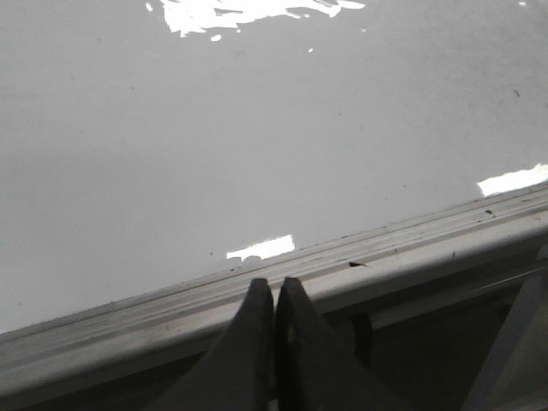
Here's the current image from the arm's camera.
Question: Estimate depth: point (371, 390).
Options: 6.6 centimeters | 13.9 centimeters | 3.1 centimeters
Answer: 6.6 centimeters

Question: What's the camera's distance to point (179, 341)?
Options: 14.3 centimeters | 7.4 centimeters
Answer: 14.3 centimeters

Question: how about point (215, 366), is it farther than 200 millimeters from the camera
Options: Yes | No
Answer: No

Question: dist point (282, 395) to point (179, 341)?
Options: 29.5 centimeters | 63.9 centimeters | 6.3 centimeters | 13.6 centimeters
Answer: 6.3 centimeters

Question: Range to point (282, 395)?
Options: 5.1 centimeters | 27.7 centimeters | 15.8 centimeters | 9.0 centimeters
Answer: 9.0 centimeters

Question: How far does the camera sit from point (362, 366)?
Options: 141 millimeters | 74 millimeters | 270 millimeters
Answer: 74 millimeters

